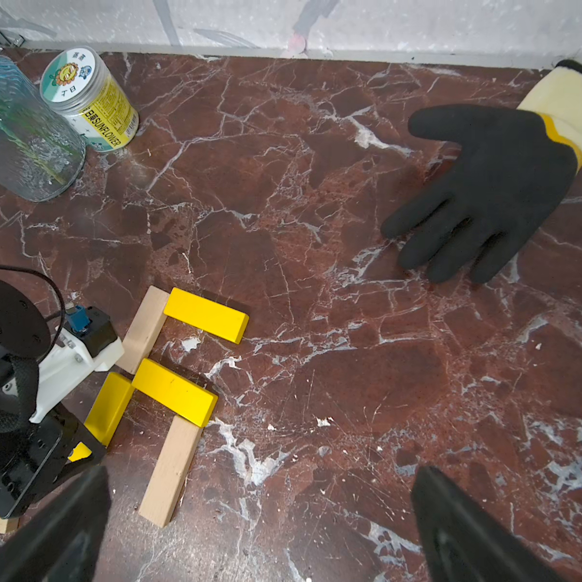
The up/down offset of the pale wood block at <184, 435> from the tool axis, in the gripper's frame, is 17.4 cm down.
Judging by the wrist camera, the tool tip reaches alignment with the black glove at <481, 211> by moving up.
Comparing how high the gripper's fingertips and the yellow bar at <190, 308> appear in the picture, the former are lower.
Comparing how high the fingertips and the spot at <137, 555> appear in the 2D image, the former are higher.
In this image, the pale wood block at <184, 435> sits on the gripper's left.
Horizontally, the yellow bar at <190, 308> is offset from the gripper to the left.
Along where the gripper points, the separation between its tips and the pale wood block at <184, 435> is 16.7 cm.
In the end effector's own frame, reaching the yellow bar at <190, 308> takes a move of 7.8 cm left, 8.6 cm down and 24.9 cm forward.
